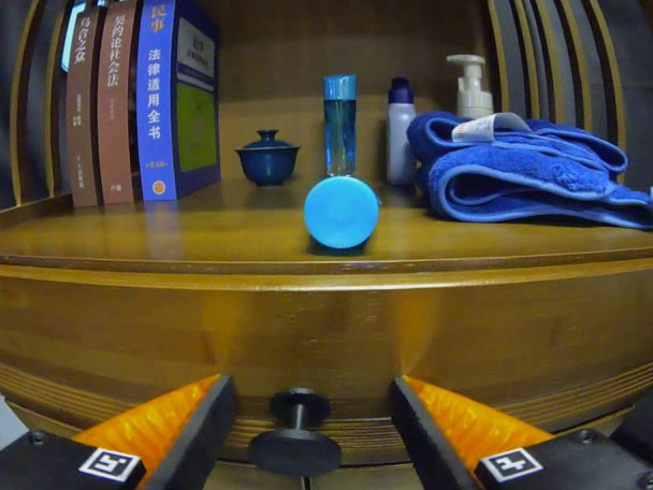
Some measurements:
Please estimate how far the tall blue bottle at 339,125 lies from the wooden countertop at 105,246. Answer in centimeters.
29.6 centimeters
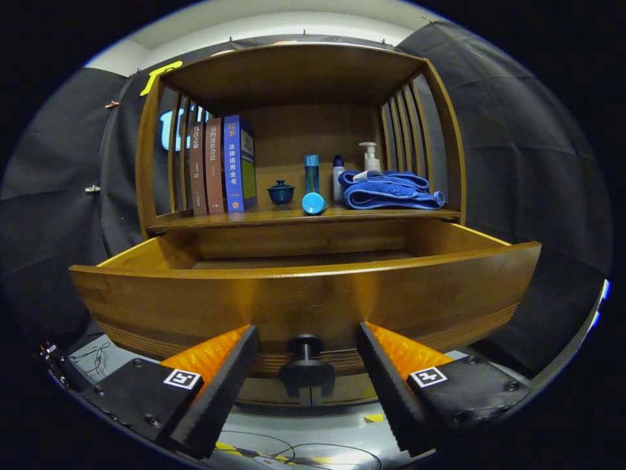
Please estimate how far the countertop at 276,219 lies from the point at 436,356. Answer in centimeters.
26.6 centimeters
